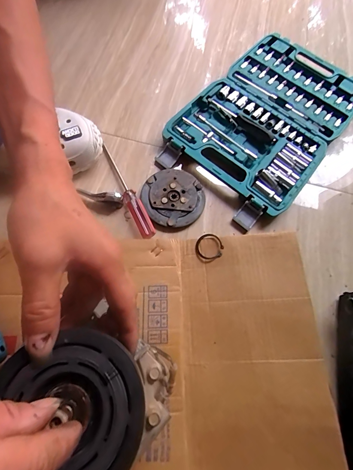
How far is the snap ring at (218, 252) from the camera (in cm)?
42.1
